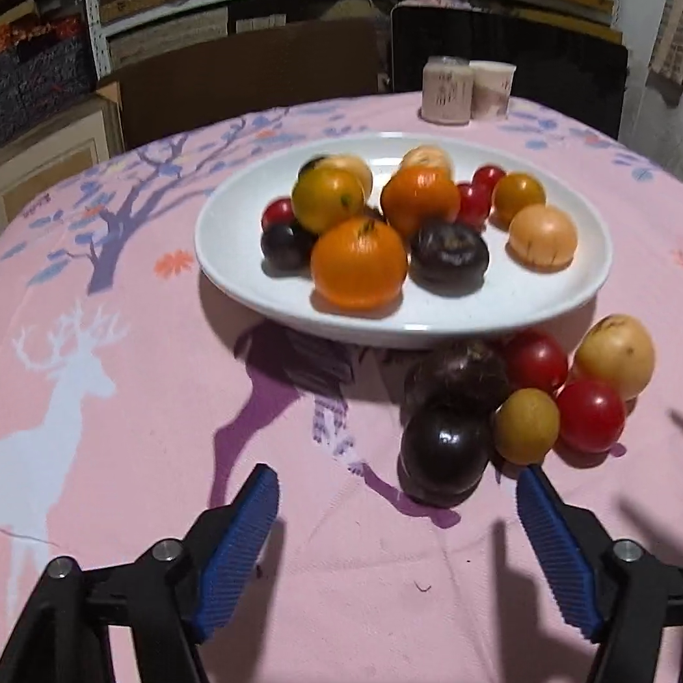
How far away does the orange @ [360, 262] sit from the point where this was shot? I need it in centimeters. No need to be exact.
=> 17 cm
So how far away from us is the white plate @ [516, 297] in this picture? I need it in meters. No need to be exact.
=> 0.21 m
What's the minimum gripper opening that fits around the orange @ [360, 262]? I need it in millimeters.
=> 45 mm
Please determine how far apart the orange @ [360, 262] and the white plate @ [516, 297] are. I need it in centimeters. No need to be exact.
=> 9 cm
